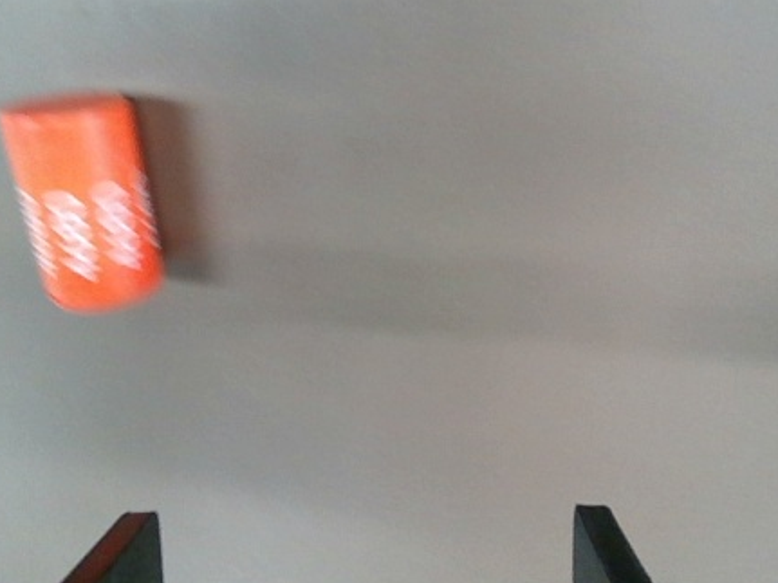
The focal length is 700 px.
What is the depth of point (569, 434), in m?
0.30
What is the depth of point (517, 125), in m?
0.25
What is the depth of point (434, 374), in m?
0.30
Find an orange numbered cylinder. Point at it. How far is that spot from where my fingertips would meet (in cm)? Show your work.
Where the fingertips would meet: pixel (371, 525), depth ≈ 16.4 cm
Orange numbered cylinder: pixel (71, 143), depth ≈ 26.0 cm
Ahead = object depth − fingertip depth = 26.0 − 16.4 = 9.6 cm
Right of the fingertips ≈ -11.8 cm
Down from the fingertips ≈ -10.6 cm
Total distance = √(ahead² + right² + down²) = √(9.6² + (-11.8)² + (-10.6)²) = 18.5 cm
